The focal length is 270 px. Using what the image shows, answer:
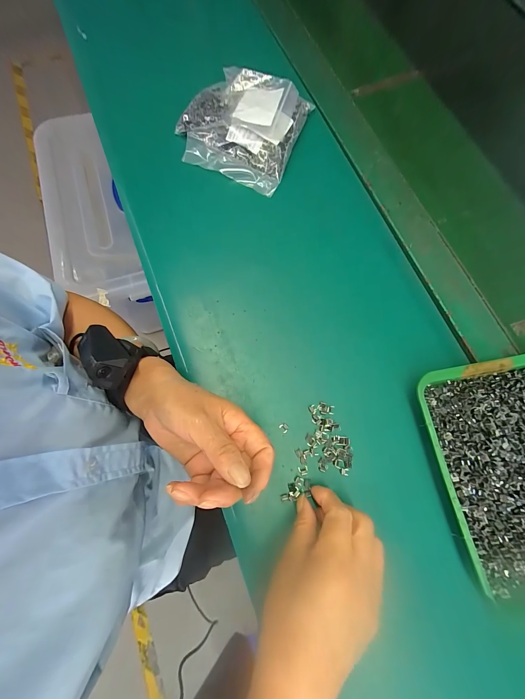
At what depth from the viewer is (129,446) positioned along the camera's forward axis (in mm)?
258

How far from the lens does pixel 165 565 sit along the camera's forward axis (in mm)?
397

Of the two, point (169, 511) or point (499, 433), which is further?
point (169, 511)

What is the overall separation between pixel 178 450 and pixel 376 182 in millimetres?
398

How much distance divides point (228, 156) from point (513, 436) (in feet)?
1.447

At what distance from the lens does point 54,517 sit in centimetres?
18.4

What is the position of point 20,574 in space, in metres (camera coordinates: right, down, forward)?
(-0.145, 0.135, 0.160)

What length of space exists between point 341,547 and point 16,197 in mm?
1942

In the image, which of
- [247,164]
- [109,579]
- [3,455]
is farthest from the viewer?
[247,164]

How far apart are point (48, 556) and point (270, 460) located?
0.524ft

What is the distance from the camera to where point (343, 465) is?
0.850 feet

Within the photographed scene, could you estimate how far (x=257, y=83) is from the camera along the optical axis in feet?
1.136

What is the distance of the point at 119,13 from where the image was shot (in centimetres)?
54.0

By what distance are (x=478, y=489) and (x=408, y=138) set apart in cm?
49.3

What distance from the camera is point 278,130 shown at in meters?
0.332

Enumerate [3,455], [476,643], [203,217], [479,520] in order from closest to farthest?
[3,455], [479,520], [203,217], [476,643]

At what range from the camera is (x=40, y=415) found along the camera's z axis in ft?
0.642

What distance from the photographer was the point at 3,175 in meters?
1.298

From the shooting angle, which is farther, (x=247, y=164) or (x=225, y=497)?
(x=247, y=164)

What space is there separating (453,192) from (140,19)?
708 millimetres

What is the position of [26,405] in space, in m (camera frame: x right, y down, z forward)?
(-0.167, 0.040, 0.189)

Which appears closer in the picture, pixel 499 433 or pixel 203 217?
pixel 499 433

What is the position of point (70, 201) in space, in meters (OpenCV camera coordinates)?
(-0.525, -0.405, 0.730)
